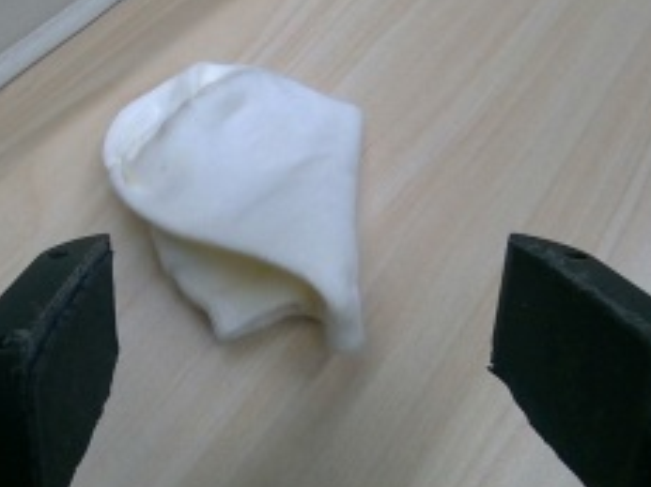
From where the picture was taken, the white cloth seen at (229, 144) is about 0.188 m away.
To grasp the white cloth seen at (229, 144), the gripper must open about 0.064 m.
